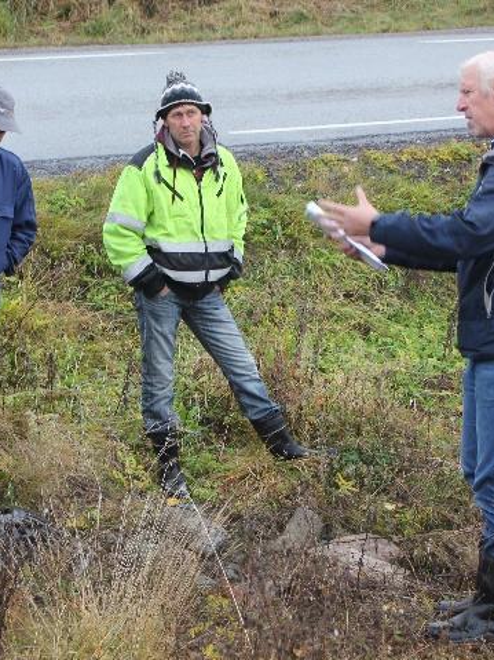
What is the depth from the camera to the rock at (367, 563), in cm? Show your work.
Edge pixels: (318, 550), (405, 571)
Actual span across the view ≈ 38.7 cm
Apparent span = √((405 − 318)² + (571 − 550)²) = 89 px
Focal length ≈ 1240 px
Distance = focal length × actual span / apparent span = 1240 × 38.7 / 89 = 539.2 cm
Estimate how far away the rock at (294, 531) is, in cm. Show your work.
Edge pixels: (308, 506), (274, 550)
Actual span across the view ≈ 25.1 cm
Apparent span = √((308 − 274)² + (550 − 506)²) = 56 px
Distance = focal length × actual span / apparent span = 1240 × 25.1 / 56 = 555.8 cm
